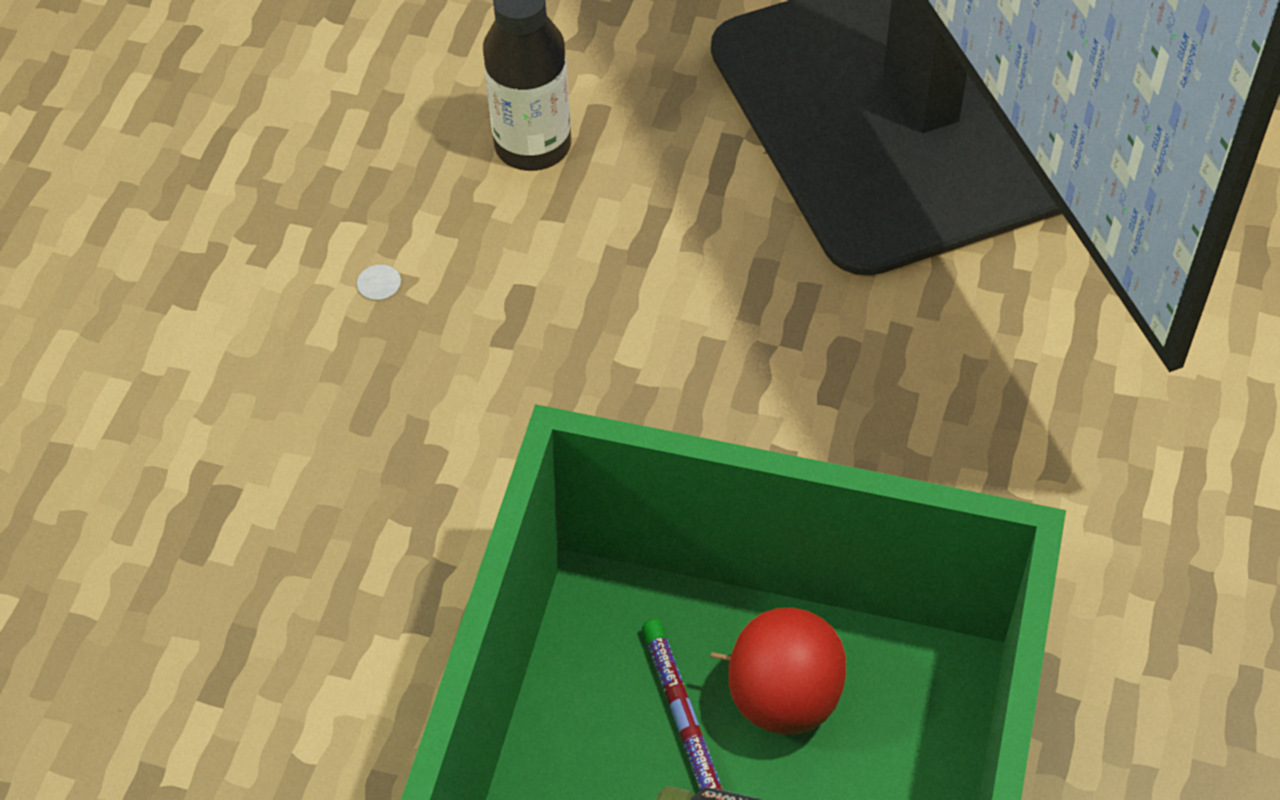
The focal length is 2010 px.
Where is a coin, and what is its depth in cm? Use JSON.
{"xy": [379, 283], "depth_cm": 118.0}
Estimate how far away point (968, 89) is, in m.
1.246
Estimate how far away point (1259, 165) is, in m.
1.220
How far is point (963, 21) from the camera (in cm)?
109.0
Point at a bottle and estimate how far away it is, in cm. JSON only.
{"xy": [527, 86], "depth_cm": 116.7}
